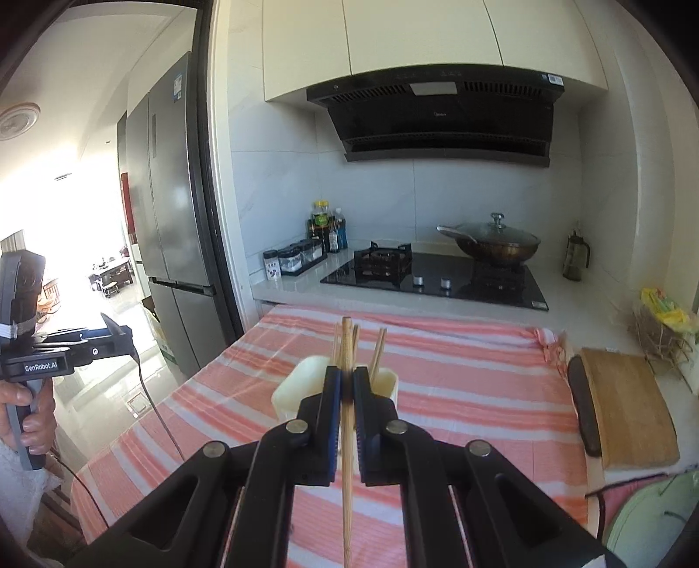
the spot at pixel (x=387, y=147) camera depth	39 in.
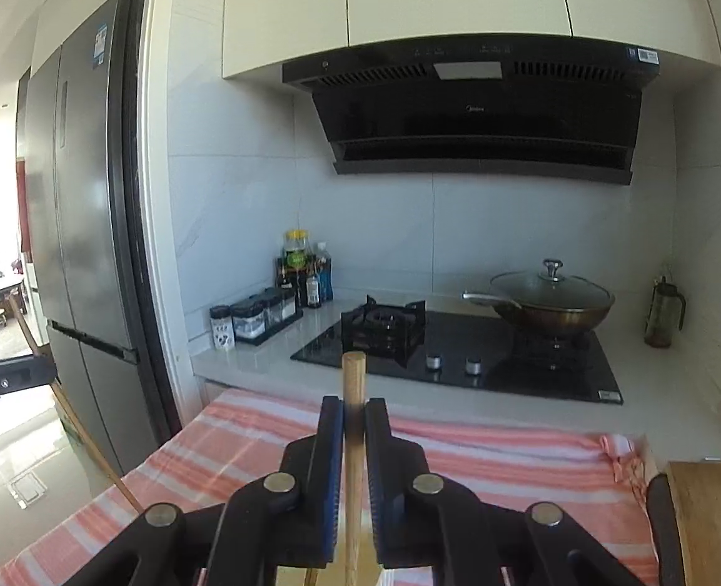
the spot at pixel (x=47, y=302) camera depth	47 in.
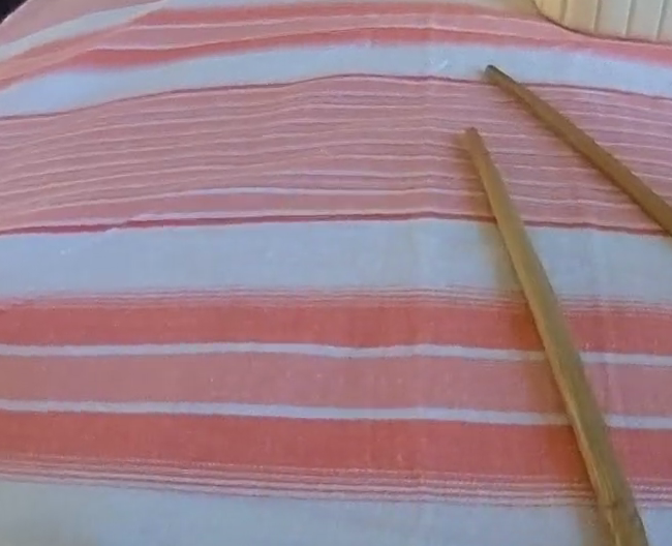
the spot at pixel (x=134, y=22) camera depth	12 in.
